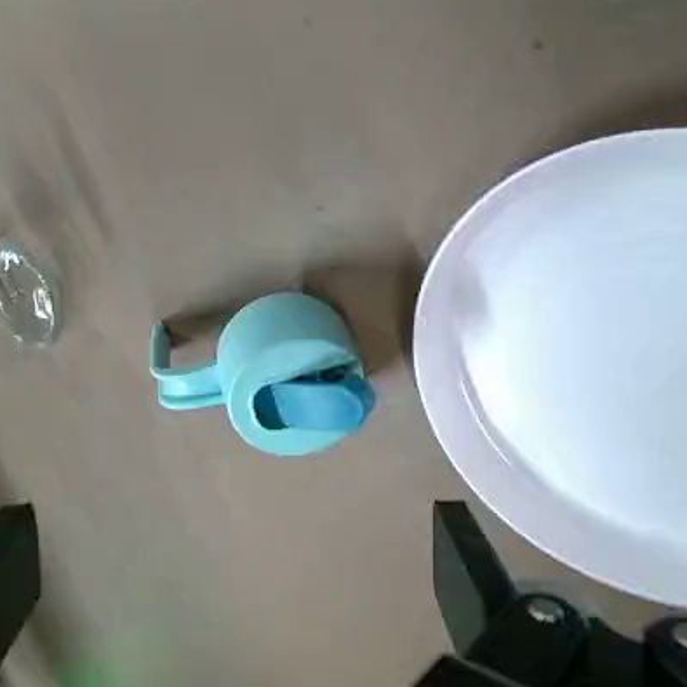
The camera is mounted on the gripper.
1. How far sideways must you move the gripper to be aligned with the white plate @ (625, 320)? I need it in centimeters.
13.4 centimeters to the right
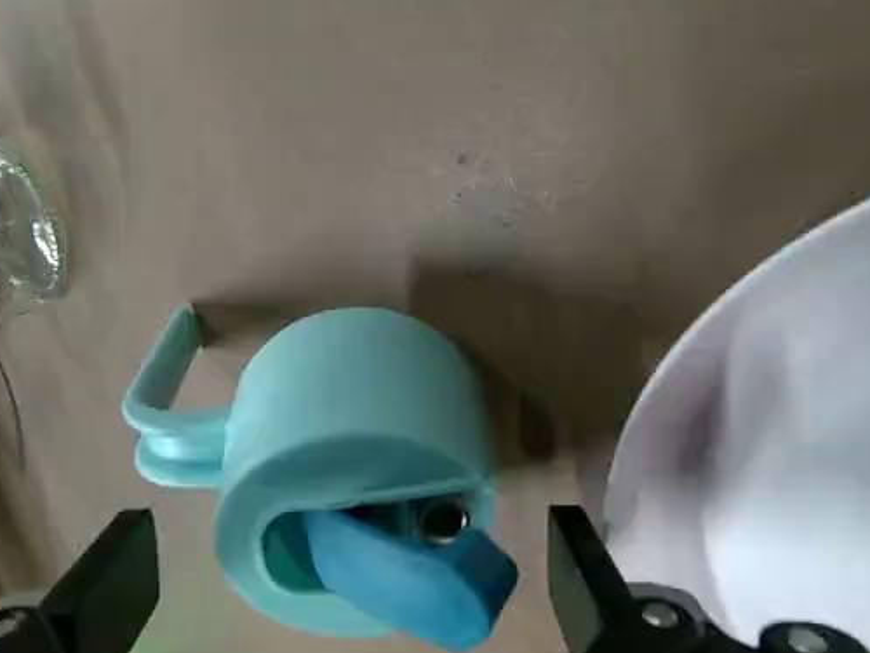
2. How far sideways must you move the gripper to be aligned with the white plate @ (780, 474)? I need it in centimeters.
8.2 centimeters to the right
